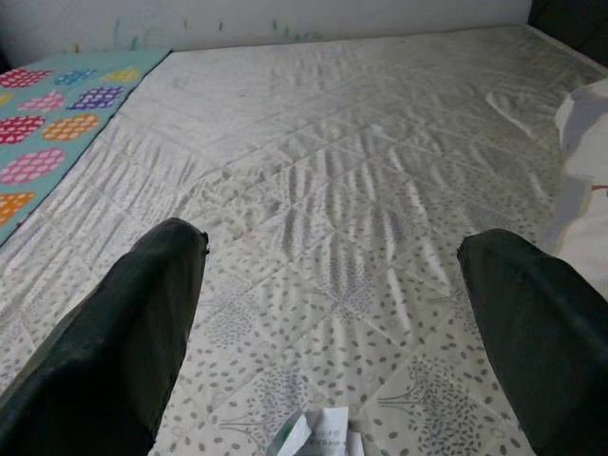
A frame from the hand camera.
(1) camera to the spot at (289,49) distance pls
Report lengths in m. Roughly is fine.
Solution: 1.29 meters.
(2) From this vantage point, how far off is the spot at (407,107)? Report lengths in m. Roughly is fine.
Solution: 0.89 meters.
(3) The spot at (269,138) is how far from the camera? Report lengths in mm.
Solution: 825 millimeters.
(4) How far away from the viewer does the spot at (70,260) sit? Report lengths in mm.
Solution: 585 millimeters.
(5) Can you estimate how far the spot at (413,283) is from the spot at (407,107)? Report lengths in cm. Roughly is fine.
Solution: 54 centimeters.
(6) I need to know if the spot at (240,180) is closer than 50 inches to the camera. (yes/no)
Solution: Yes.
